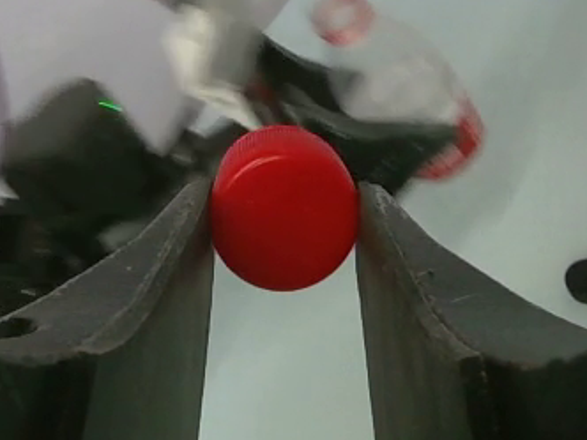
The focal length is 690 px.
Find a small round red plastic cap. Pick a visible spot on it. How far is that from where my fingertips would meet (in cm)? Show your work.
Where the fingertips would meet: pixel (285, 201), depth ≈ 14.9 cm
Small round red plastic cap: pixel (285, 193), depth ≈ 13.2 cm
Forward = object depth - fingertip depth = 13.2 - 14.9 = -1.7 cm
Right of the fingertips ≈ 0.0 cm
Down from the fingertips ≈ -0.3 cm
Distance = √(forward² + right² + down²) = √((-1.7)² + 0.0² + (-0.3)²) = 1.7 cm
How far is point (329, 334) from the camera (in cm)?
57.8
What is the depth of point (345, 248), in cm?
13.5
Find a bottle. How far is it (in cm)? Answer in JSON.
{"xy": [398, 78], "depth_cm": 38.8}
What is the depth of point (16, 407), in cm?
4.7
